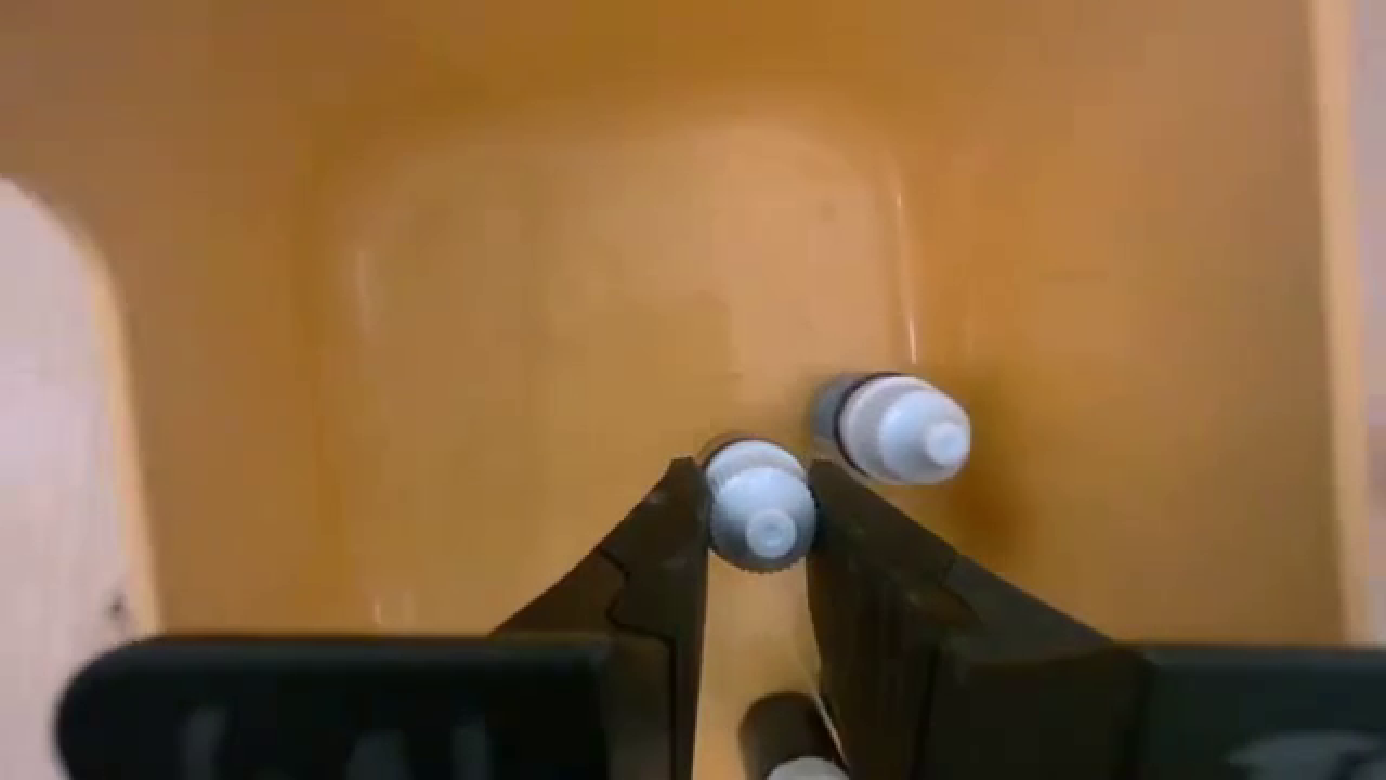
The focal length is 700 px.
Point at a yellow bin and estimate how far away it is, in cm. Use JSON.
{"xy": [503, 239], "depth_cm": 13.5}
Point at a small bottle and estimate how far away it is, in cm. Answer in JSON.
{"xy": [759, 479], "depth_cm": 9.4}
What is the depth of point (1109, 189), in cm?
9.2
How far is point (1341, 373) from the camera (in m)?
0.070
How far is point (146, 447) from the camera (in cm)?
9.0
